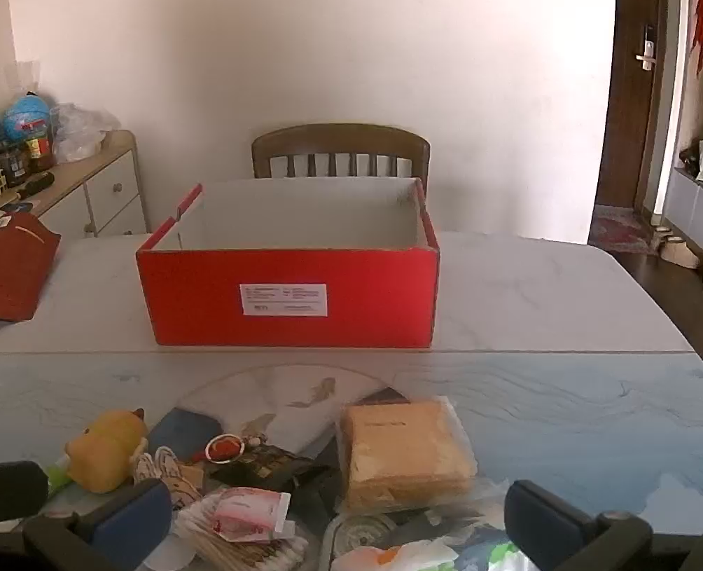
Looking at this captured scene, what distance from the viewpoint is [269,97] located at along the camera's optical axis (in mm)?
1276

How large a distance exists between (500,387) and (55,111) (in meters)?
1.35

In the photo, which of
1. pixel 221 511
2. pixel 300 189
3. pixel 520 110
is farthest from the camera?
pixel 520 110

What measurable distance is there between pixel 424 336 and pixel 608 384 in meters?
0.18

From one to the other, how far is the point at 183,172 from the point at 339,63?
20.22 inches

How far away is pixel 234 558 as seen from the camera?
274mm

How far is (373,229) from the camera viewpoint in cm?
65.6

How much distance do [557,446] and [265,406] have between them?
24.6cm

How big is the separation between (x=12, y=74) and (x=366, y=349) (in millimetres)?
1353

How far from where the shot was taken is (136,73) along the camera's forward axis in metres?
1.24

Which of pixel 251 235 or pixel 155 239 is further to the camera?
pixel 251 235

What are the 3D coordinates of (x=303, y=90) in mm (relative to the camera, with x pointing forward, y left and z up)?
(1268, 118, 501)

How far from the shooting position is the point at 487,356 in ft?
1.60

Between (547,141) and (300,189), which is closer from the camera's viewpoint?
(300,189)

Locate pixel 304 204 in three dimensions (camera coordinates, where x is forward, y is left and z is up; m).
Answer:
(0.645, 0.057, 0.102)

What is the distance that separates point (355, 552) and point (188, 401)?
0.793 ft

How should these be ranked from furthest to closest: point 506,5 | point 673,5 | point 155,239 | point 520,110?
point 673,5 → point 520,110 → point 506,5 → point 155,239

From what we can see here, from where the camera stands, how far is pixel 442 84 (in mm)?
1251

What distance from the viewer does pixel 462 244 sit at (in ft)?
2.35

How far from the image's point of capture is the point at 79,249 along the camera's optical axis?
2.453ft

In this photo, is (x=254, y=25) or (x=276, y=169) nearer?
(x=254, y=25)

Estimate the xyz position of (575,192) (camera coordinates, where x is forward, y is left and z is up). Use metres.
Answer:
(1.374, -0.632, 0.280)

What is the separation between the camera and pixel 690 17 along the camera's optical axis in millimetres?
2233
